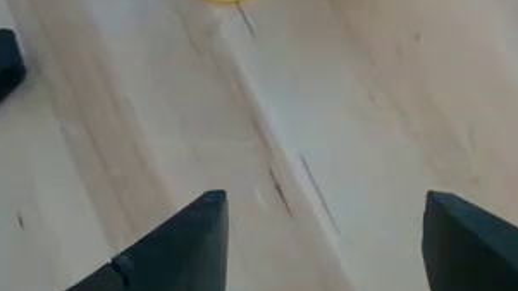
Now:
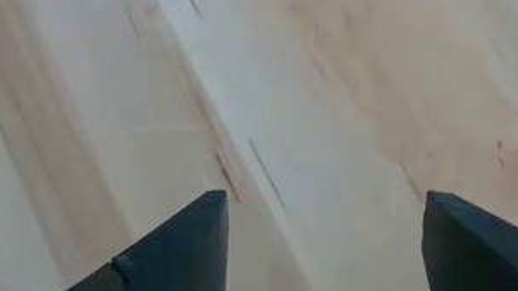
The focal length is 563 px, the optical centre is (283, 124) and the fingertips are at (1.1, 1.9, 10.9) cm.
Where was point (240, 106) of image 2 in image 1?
[292, 125]
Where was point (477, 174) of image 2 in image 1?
out of view
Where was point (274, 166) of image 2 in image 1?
[324, 182]
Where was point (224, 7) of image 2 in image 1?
[279, 29]
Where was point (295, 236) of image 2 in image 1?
[343, 249]
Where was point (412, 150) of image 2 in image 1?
[457, 175]
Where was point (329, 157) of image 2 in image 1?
[377, 176]
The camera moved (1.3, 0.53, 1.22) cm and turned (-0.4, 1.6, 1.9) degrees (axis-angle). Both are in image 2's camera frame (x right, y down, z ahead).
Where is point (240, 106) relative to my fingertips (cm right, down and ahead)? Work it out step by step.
Match in image 1: (292, 125)
Lens distortion: small
Without the rotation = (292, 125) rotated by (0.4, -1.6, -1.9) degrees = (276, 121)
Parallax in x = 276 - 240 = 36 px
Pixels from centre = 276 - 283 = -7 px
Depth = (focal length * move right - pixels from centre * move ahead) / parallax = (563 * 1.3 - (-7) * 1.22) / 36 = (731.9 - (-8.54)) / 36 = 740.44 / 36 = 20.6 cm
Right of the camera = (x - centre x) * depth / focal length = (240 - 283) * 20.6 / 563 = -1.6 cm
Down from the camera = (y - centre y) * depth / focal length = (106 - 124) * 20.6 / 563 = -0.7 cm
Offset = (right, down, depth) - fingertips = (-1.6, -0.7, 20.6) - (1.1, 1.9, 10.9) = (-2.7, -2.6, 9.7) cm
Is that point where the fingertips would close? no
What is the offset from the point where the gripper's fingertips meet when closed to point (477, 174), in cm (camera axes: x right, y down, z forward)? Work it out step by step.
Match in image 1: out of view, so can't triangulate
Depth by eye ≈ 18.5 cm
Right of the camera = (x - centre x) * depth / focal length = (477 - 283) * 18.5 / 563 = 6.4 cm
Down from the camera = (y - centre y) * depth / focal length = (174 - 124) * 18.5 / 563 = 1.6 cm
Offset = (right, down, depth) - fingertips = (6.4, 1.6, 18.5) - (1.1, 1.9, 10.9) = (5.3, -0.3, 7.6) cm
Is that point where the fingertips would close? no
